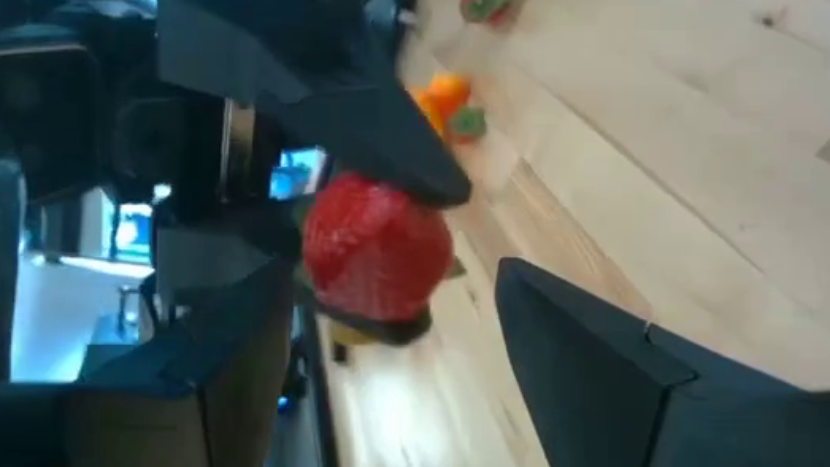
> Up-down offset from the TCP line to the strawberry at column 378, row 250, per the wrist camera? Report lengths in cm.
up by 0.9
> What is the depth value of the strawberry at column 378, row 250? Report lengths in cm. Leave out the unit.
10.2
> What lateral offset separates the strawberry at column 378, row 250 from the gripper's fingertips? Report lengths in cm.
left by 0.6
